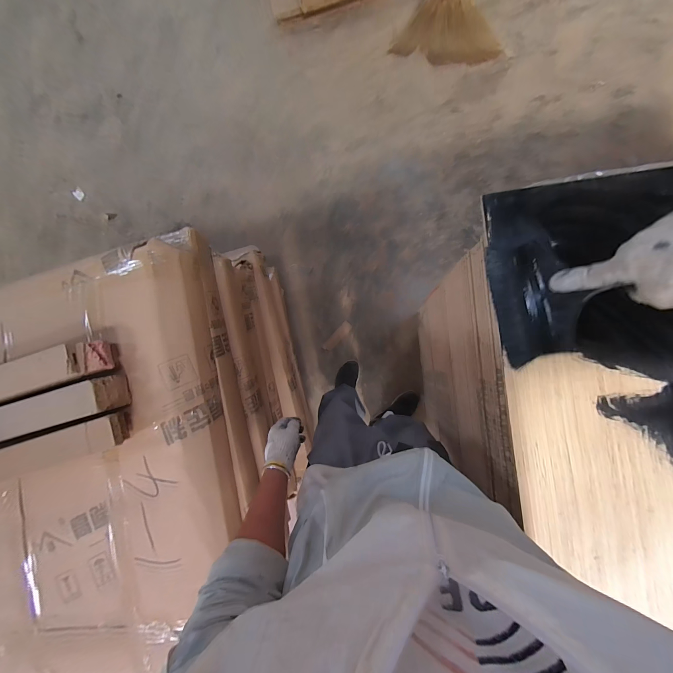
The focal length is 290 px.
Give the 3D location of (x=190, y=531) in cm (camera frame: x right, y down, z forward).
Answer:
(-27.3, 36.5, 53.5)

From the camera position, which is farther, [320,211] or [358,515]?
[320,211]

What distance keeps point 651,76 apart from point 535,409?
171.2 cm

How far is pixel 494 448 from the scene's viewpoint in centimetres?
51.5

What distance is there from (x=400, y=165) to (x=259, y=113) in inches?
29.51

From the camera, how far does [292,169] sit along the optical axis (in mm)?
1401

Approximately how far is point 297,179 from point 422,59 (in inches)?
31.47

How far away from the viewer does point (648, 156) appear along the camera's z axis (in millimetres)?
1215

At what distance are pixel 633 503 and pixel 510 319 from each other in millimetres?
300

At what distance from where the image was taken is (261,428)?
29.23 inches

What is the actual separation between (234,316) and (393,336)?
0.777 m

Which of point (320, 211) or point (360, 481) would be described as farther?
point (320, 211)

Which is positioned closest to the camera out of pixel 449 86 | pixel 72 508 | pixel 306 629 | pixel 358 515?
pixel 306 629

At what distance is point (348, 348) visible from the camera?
1348 millimetres

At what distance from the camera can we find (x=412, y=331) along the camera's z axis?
1298 millimetres

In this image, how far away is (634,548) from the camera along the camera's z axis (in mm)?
394

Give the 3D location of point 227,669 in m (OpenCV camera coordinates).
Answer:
(-0.077, 0.236, 0.204)

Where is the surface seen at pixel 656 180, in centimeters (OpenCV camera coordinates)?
(45.8, -22.4, 41.1)

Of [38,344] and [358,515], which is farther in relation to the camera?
[38,344]

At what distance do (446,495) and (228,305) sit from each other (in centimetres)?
63.4

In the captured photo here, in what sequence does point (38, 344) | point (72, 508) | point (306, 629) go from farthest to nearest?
point (38, 344) > point (72, 508) > point (306, 629)

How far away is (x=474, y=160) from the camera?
1298mm

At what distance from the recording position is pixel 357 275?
1358 millimetres
